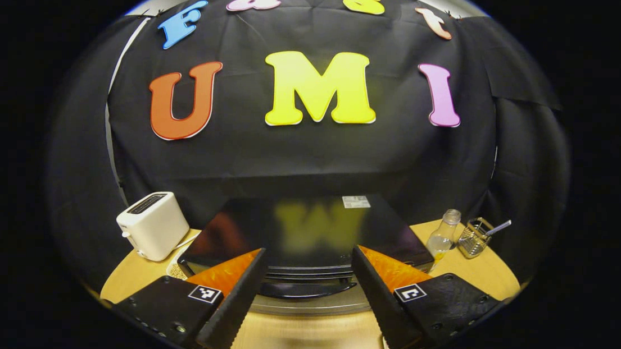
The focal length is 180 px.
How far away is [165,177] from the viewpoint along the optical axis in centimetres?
47.6

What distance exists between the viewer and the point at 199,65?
15.52 inches

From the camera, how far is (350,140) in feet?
1.638

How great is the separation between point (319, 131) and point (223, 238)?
0.394 meters

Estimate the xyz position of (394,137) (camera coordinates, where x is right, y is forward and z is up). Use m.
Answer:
(0.257, 0.499, 0.129)

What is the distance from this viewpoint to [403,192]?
555 millimetres

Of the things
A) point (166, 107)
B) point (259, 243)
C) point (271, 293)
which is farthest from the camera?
point (166, 107)

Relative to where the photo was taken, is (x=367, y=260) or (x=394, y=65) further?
(x=394, y=65)

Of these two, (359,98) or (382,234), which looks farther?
(359,98)

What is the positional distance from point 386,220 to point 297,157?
328mm

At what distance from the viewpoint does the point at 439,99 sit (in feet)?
1.496

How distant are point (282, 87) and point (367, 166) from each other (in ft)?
1.193

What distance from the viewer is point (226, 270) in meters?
0.095

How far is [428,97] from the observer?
0.464m

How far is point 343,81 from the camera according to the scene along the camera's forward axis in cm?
45.8

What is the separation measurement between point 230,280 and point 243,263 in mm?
27

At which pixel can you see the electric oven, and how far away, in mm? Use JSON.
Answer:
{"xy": [313, 239], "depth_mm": 216}

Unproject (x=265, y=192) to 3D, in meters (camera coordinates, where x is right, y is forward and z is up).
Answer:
(-0.137, 0.531, -0.061)

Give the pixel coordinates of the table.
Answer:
[476,272]
